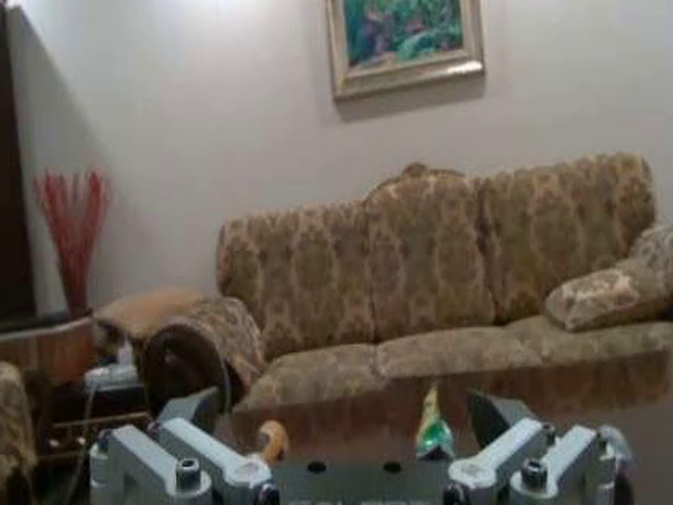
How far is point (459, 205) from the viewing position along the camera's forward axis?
2353mm

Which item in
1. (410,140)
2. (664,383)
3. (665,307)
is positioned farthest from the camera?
(410,140)

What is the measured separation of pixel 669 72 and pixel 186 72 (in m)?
2.418

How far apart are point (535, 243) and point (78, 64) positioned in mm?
2423

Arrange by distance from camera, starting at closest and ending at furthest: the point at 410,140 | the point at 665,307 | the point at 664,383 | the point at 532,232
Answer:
the point at 664,383
the point at 665,307
the point at 532,232
the point at 410,140

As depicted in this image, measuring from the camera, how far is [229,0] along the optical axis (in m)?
2.672

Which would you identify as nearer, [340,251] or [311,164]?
[340,251]

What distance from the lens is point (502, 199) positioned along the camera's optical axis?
233.1 centimetres

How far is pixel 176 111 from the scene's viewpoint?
2696 millimetres

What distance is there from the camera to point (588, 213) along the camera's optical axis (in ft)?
7.388

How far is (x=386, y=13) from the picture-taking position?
8.671ft

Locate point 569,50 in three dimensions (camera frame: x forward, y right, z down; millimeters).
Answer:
(2569, 1146, -754)

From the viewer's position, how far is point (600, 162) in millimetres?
2305

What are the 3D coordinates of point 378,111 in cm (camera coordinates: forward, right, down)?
(264.2, 21.1, -54.4)

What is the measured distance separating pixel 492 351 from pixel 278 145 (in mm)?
1400

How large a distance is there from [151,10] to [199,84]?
40.4 centimetres

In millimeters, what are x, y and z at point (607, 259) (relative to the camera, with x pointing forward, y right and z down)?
(2219, 1140, 20)

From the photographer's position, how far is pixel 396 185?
242.6 cm

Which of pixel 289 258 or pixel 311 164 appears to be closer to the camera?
pixel 289 258

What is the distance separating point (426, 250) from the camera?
233.1cm

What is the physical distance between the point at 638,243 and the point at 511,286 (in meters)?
0.526

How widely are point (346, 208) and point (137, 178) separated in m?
1.163

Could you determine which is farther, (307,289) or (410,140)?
(410,140)
